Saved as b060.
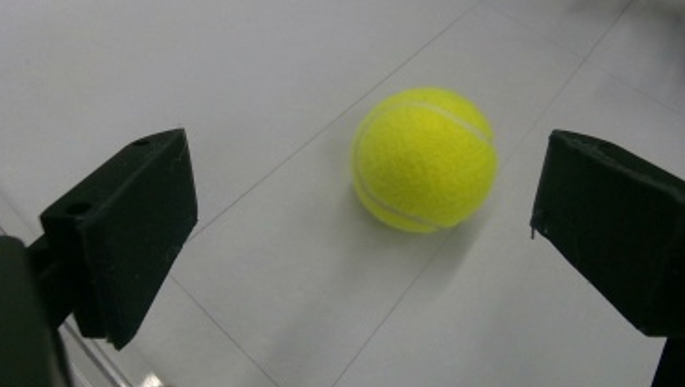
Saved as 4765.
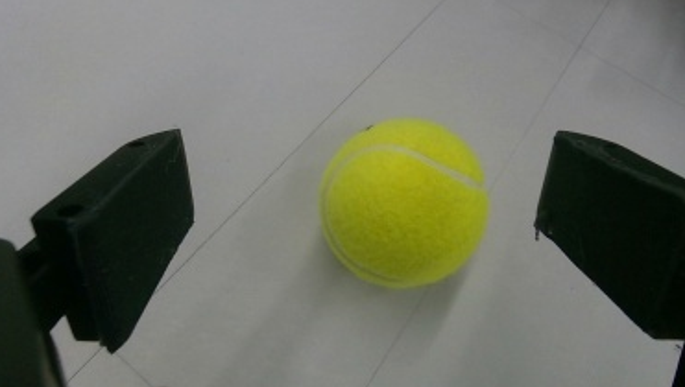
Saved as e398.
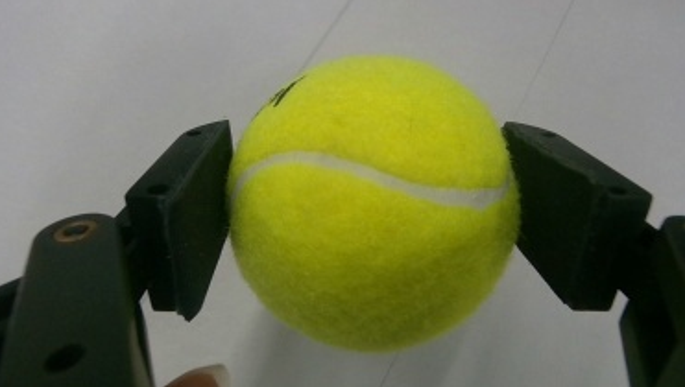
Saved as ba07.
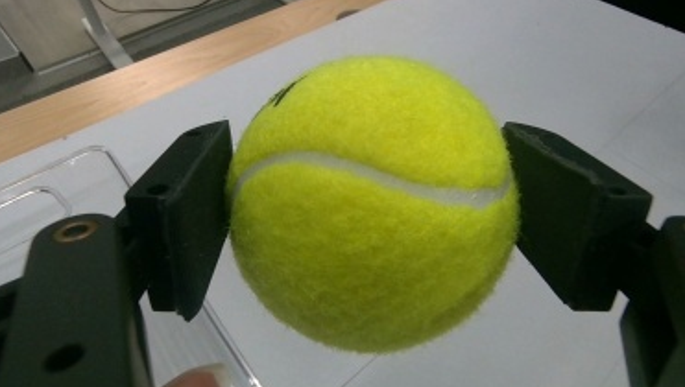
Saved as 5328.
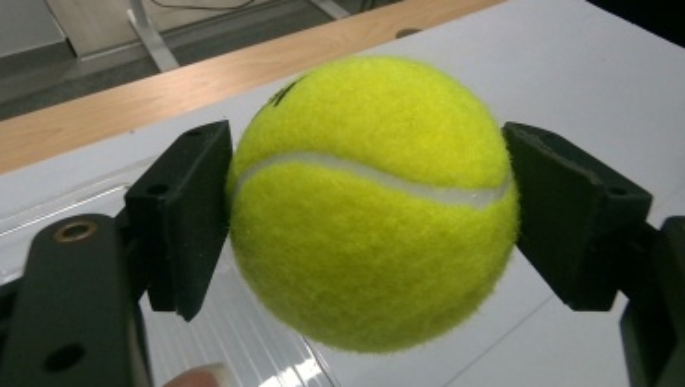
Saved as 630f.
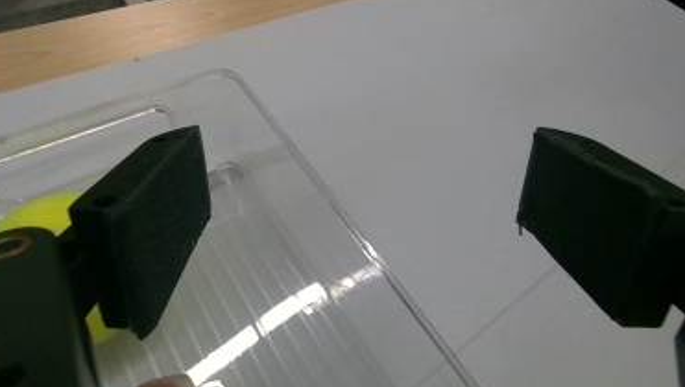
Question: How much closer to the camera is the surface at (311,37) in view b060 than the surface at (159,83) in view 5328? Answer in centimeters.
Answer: 14.6 centimetres

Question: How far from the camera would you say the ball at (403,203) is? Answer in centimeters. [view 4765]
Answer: Around 13.2 centimetres

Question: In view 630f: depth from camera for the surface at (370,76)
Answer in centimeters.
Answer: Around 33.1 centimetres

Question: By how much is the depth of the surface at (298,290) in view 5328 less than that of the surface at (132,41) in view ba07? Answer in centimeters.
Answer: 152.3 centimetres

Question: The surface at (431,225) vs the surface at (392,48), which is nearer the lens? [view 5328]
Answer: The surface at (431,225)

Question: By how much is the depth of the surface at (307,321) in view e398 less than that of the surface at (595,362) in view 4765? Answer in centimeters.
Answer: 9.4 centimetres

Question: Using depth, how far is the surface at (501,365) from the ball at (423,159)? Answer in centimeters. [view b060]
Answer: Around 10.0 centimetres

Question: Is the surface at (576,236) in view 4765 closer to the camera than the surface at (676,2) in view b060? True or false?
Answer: True

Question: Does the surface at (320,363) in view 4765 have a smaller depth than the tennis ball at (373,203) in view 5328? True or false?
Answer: False

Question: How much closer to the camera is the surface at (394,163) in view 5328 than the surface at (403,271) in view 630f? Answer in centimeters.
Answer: 15.9 centimetres

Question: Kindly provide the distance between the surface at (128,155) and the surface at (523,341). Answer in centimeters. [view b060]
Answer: Around 18.3 centimetres

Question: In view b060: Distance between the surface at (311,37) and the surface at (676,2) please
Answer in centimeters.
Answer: Around 34.6 centimetres

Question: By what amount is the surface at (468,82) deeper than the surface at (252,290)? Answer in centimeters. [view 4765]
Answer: Around 7.1 centimetres

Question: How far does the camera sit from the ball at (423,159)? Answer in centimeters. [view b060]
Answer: Around 15.9 centimetres

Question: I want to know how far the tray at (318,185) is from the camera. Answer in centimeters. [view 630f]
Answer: Around 25.4 centimetres

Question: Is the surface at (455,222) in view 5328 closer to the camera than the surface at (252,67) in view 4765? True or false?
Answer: True

